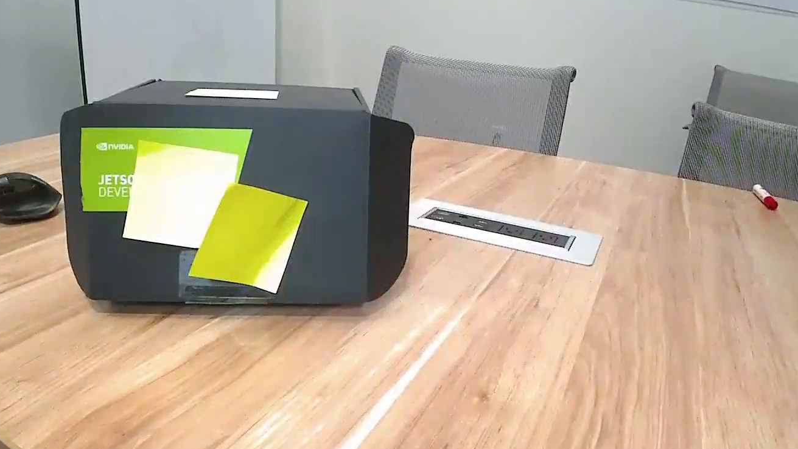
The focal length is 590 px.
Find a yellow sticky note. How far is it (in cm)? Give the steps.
Location: (251, 235)
Endpoints: (233, 282), (265, 189)
Apparent span = √((265 - 233)² + (282 - 189)²) = 98 px
Actual span ≈ 7.6 cm
Depth = focal length · actual span / apparent span = 590 · 7.6 / 98 = 45.8 cm
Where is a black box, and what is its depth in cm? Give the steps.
Location: (332, 155)
Endpoints: (64, 191), (409, 193)
Apparent span = √((409 - 64)² + (193 - 191)²) = 345 px
Actual span ≈ 27.8 cm
Depth = focal length · actual span / apparent span = 590 · 27.8 / 345 = 47.5 cm
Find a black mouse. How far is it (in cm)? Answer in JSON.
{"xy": [7, 197], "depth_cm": 63.0}
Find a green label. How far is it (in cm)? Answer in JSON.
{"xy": [105, 147], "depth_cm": 43.6}
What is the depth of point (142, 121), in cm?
43.7
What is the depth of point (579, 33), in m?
2.62
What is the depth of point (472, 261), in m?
0.63
